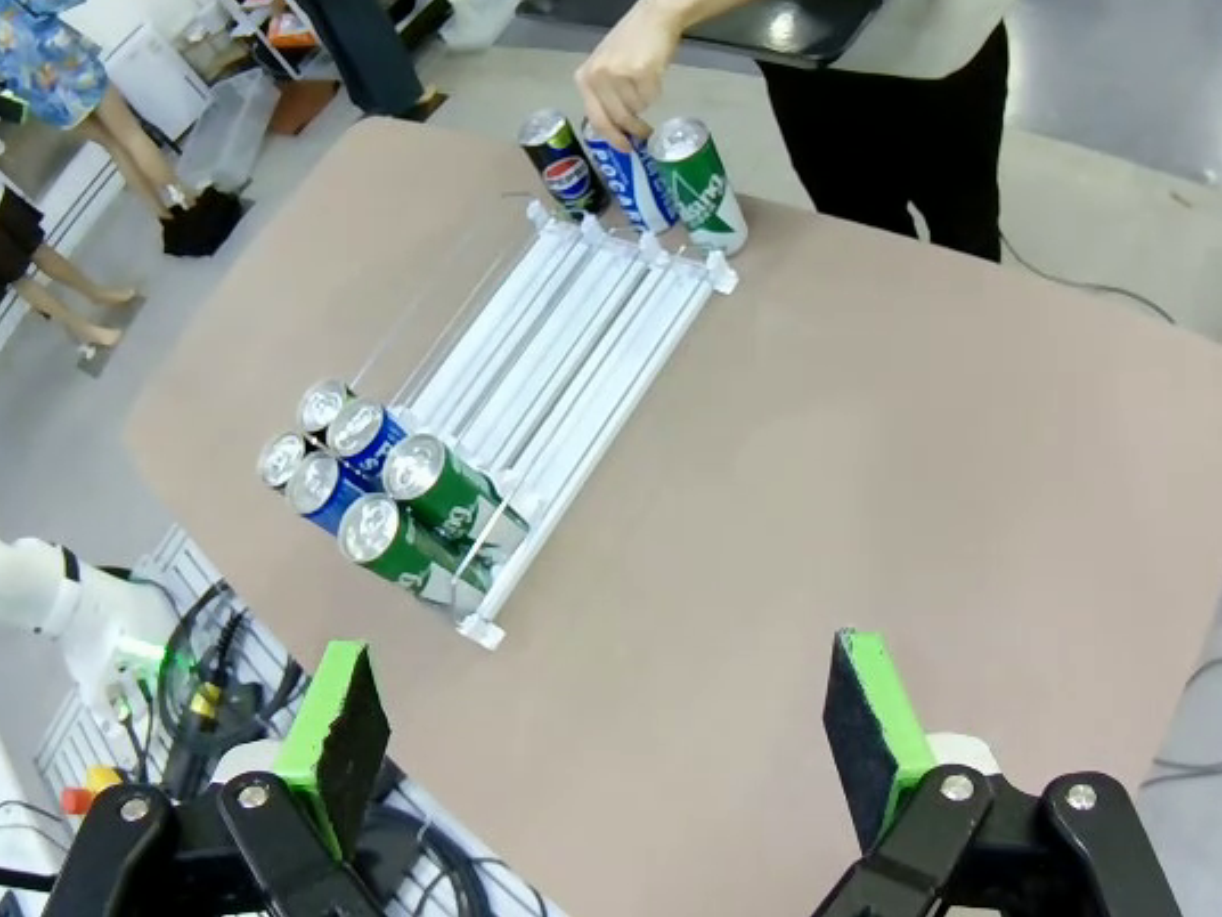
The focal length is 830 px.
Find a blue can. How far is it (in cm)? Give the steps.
Location: (363, 429)
Opposite edges: (344, 468), (393, 419)
Span in pixels = sqrt((393 - 344)^2 + (468 - 419)^2) = 69 px
True span: about 5.2 cm
Distance from the camera = focal length * true span / span in pixels = 830 * 5.2 / 69 = 62.6 cm
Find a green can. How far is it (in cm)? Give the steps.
Location: (454, 498)
Opposite edges: (431, 528), (476, 471)
Span in pixels = sqrt((476 - 431)^2 + (528 - 471)^2) = 73 px
True span: about 5.3 cm
Distance from the camera = focal length * true span / span in pixels = 830 * 5.3 / 73 = 60.3 cm
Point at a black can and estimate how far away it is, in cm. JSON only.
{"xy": [546, 138], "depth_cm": 75.2}
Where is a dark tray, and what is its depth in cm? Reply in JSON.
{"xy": [810, 19], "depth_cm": 63.8}
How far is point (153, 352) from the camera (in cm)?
280.7
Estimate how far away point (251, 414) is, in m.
0.90
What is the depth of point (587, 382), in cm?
72.6
